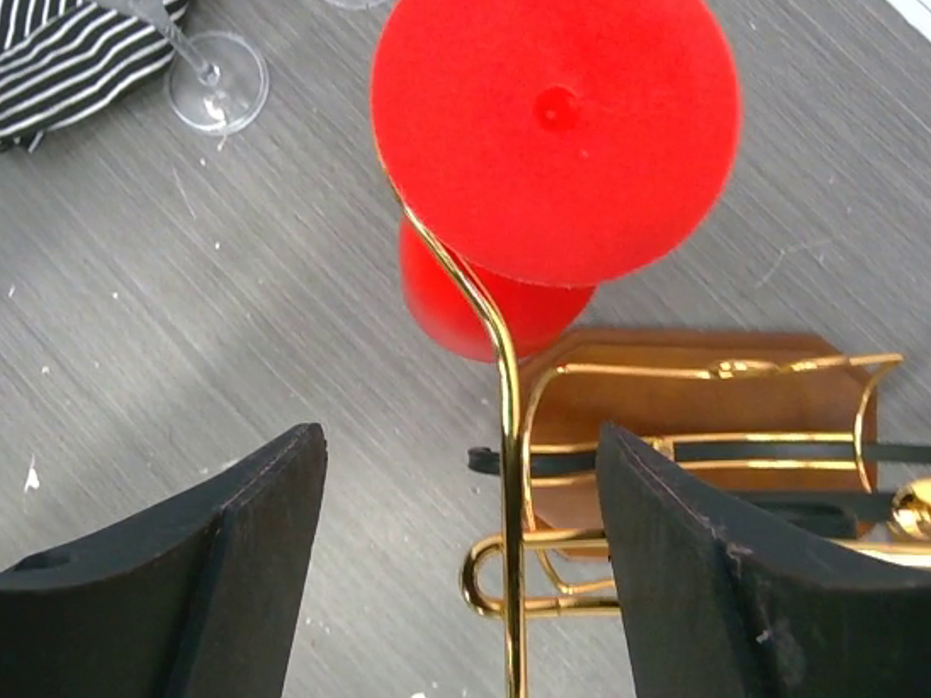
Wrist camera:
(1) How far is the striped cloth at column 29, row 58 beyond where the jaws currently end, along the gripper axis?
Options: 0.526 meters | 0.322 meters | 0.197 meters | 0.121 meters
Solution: 0.322 meters
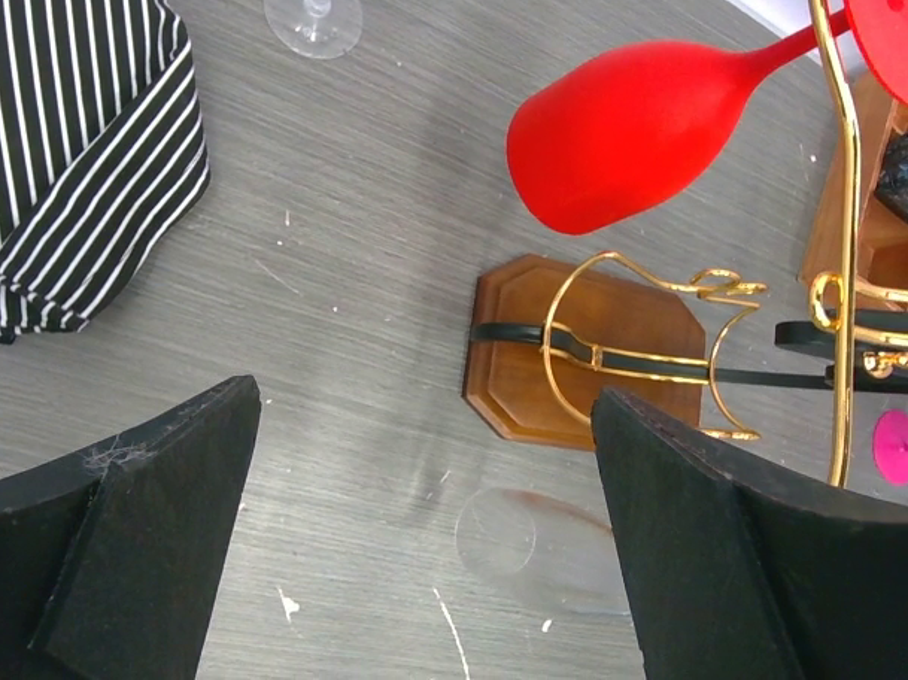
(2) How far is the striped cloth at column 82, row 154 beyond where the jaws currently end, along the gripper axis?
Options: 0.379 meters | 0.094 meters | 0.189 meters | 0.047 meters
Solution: 0.189 meters
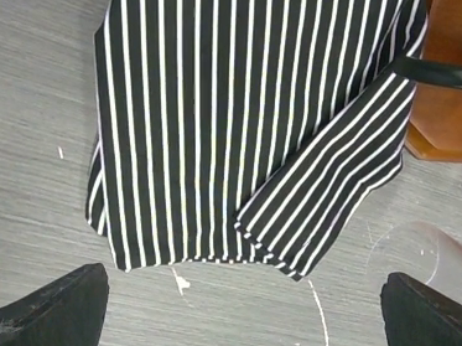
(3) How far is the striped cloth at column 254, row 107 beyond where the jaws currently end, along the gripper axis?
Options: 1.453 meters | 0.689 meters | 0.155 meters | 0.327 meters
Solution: 0.155 meters
